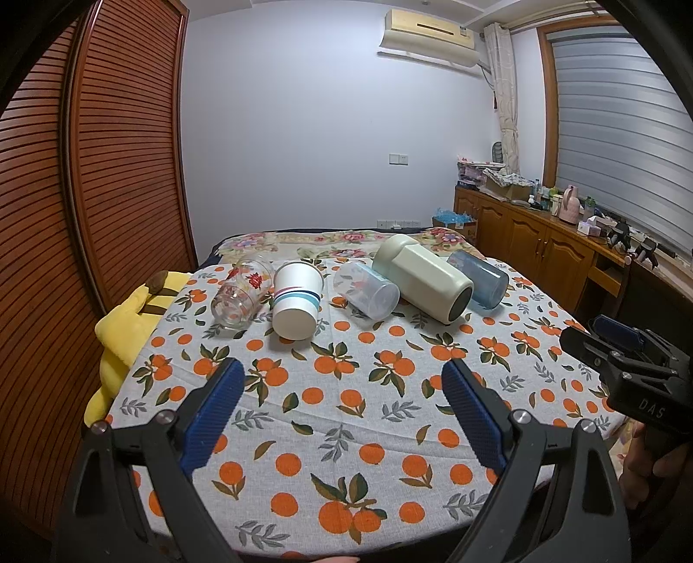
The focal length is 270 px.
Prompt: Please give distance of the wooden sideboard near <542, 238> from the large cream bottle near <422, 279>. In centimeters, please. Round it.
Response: It's about 152cm.

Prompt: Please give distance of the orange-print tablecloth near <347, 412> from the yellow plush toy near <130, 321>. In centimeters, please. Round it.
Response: It's about 49cm.

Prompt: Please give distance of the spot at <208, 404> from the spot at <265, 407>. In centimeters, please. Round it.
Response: It's about 16cm.

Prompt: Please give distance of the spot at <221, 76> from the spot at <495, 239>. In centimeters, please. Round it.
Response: It's about 257cm.

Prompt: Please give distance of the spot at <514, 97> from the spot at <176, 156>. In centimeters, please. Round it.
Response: It's about 255cm.

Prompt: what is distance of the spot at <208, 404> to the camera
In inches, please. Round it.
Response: It's 3in away.

